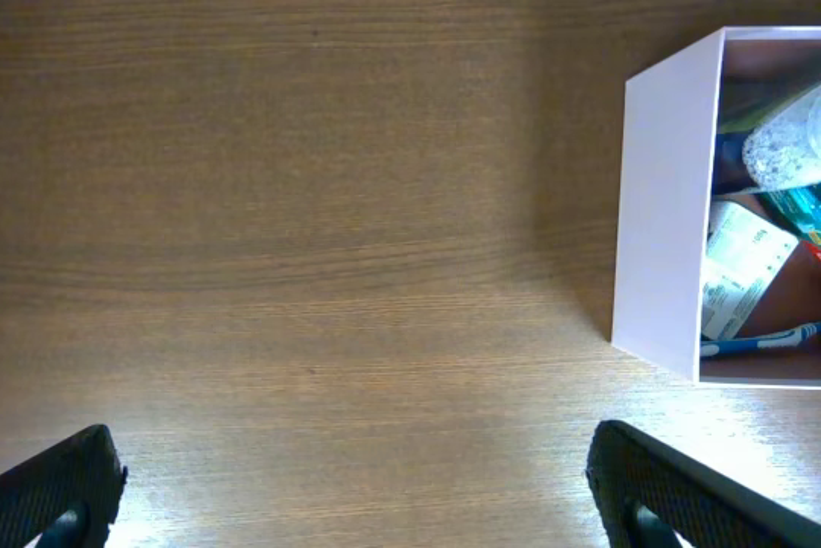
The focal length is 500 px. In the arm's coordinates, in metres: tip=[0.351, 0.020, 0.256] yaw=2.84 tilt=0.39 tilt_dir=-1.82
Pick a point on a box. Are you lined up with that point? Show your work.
Box: pixel (674, 92)
Going straight down, the gripper lands at: (368, 299)
Error right in the picture: about 0.180 m
Error up in the picture: about 0.132 m
Picture right, in the arm's axes = (cos(yaw), sin(yaw)) = (cos(2.84), sin(2.84)) = (-0.955, 0.297)
Picture up, in the arm's axes = (-sin(yaw), cos(yaw)) = (-0.297, -0.955)
Move = error right * picture right + error up * picture up = 0.180 * (-0.955, 0.297) + 0.132 * (-0.297, -0.955) = (-0.211, -0.073) m
Goal = tip + move = (0.351, 0.020) + (-0.211, -0.073) = (0.140, -0.053) m
Length of the move = sqrt((-0.211)^2 + (-0.073)^2) = 0.223 m
Lined up (within 0.02 m)? 0.223 >= 0.02, so no
